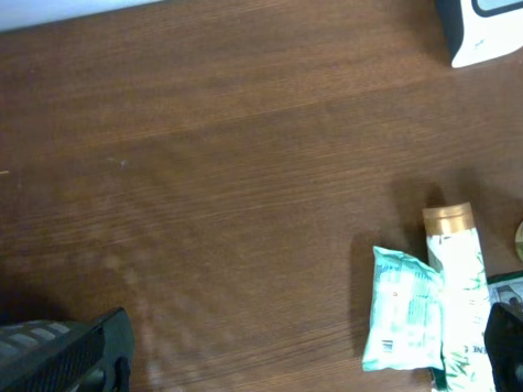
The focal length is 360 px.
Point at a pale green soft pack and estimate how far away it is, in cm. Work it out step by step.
Pixel: (402, 348)
Edge pixels: (402, 252), (402, 369)
Size in the image = 369 − 252 = 117 px
True size ≈ 12.1 cm
Distance = focal length × true size ÷ size in the image = 360 × 12.1 ÷ 117 = 37.2 cm
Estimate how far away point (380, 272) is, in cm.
36.4
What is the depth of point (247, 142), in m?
0.398
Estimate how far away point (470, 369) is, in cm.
35.3
